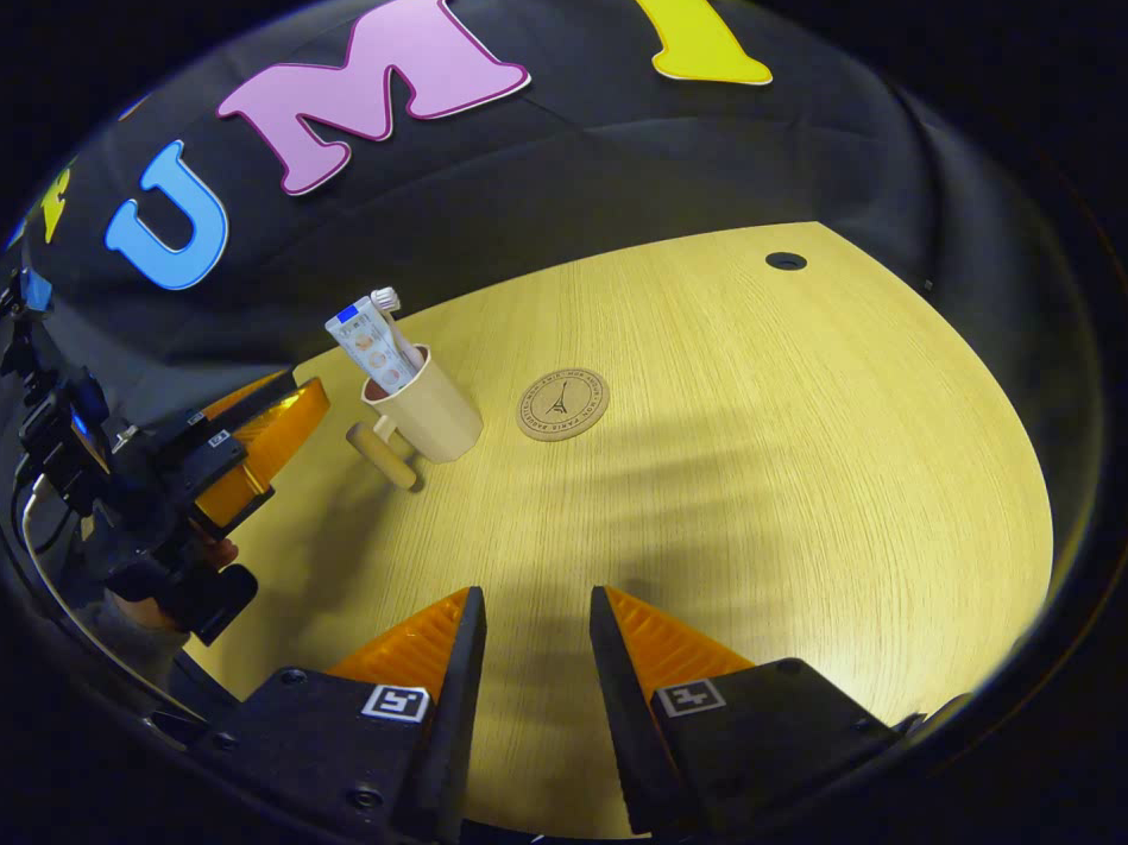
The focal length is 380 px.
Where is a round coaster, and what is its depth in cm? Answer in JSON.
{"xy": [562, 405], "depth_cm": 36.1}
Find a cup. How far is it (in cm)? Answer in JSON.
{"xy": [432, 411], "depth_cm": 34.6}
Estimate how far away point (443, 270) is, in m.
0.561
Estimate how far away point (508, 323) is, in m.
0.503
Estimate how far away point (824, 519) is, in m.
0.190
